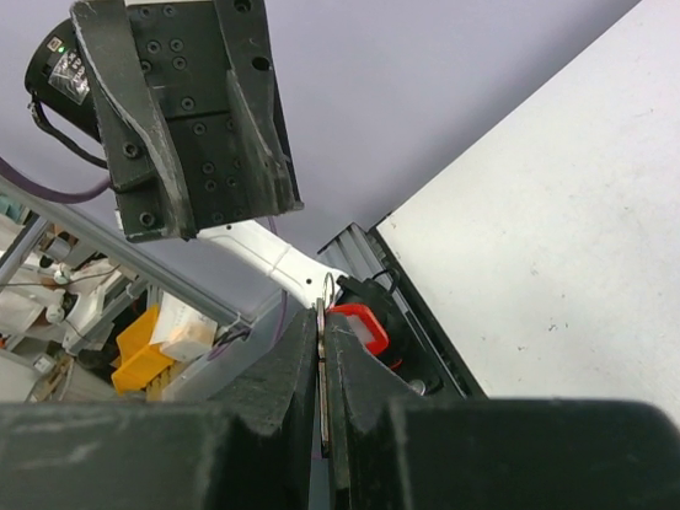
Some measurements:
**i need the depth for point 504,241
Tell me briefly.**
Somewhere near 67.7 cm.

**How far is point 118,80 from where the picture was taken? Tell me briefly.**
18.4 cm from the camera.

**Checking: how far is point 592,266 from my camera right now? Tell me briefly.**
About 57.6 cm from the camera.

